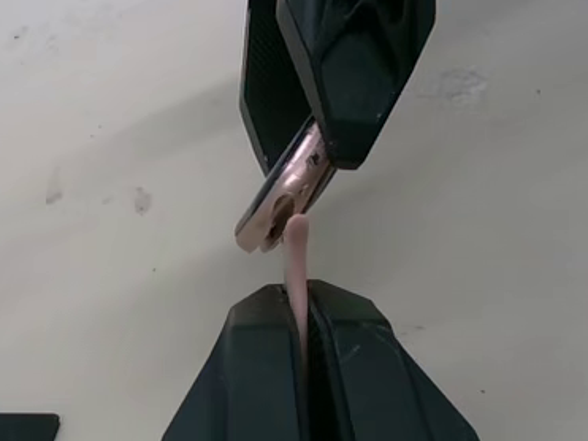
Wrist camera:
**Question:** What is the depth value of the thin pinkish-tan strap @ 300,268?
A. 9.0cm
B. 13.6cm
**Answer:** A. 9.0cm

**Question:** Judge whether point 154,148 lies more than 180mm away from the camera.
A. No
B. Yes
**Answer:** B. Yes

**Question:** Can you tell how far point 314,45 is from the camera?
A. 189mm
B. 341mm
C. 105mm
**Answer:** C. 105mm

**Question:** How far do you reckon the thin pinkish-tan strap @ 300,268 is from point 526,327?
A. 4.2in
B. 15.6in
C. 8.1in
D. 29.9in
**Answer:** A. 4.2in

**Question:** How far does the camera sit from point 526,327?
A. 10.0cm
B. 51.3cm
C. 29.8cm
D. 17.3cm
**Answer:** D. 17.3cm

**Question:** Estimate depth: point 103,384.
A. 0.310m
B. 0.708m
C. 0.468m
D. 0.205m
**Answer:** D. 0.205m

